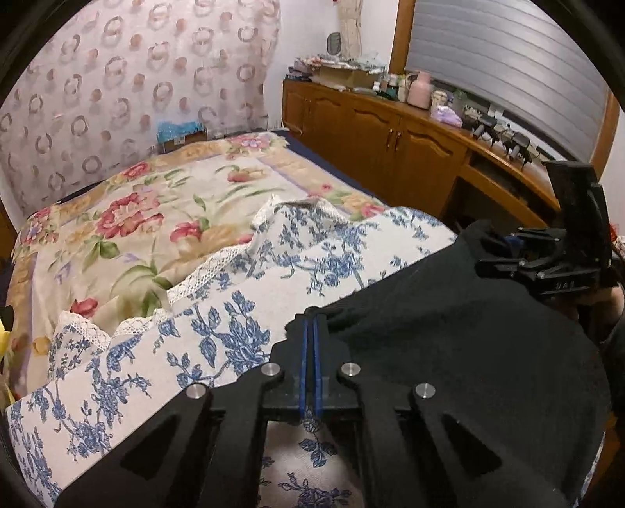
Camera distance of the spot at [347, 181]?
A) 18.0 cm
B) 177.3 cm
C) 82.8 cm
D) 38.6 cm
C) 82.8 cm
How far is the blue-flowered cloth at pixel [219, 335] from where the picture was taken?
A) 19.7 cm
B) 13.6 cm
B) 13.6 cm
Is the spot at [492, 331] nearer the camera than the spot at [287, 394], or is it the reverse?
A) the spot at [287, 394]
B) the spot at [492, 331]
A) the spot at [287, 394]
Does the spot at [152, 312] lie farther from the camera than the spot at [227, 200]?
A) Yes
B) No
B) No
